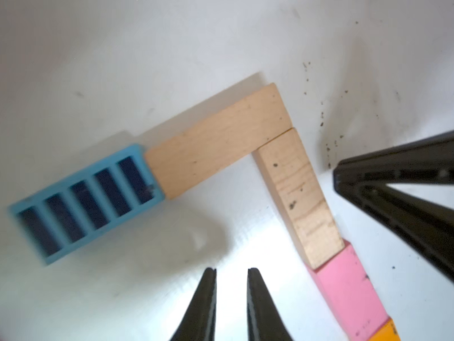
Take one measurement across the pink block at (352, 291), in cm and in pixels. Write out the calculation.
Actual size ~ 3.0 cm
Endpoints: (328, 305), (370, 282)
Size in pixels = sqrt((370 - 328)**2 + (305 - 282)**2) = 48 px
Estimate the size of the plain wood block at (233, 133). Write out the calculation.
Actual size ~ 7.2 cm
Endpoints: (155, 177), (284, 106)
Size in pixels = sqrt((284 - 155)**2 + (177 - 106)**2) = 147 px
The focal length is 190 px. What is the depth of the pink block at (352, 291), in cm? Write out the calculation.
Distance from the camera = focal length * actual size / size in pixels = 190 * 3.0 / 48 = 11.9 cm
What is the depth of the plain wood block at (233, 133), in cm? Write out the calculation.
Distance from the camera = focal length * actual size / size in pixels = 190 * 7.2 / 147 = 9.3 cm
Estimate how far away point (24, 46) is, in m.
0.080
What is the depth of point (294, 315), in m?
0.120
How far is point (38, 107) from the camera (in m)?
0.083
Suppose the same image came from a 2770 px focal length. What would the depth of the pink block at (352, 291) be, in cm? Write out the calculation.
Distance from the camera = focal length * actual size / size in pixels = 2770 * 3.0 / 48 = 173.1 cm
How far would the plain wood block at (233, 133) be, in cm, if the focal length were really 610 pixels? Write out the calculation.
Distance from the camera = focal length * actual size / size in pixels = 610 * 7.2 / 147 = 29.9 cm
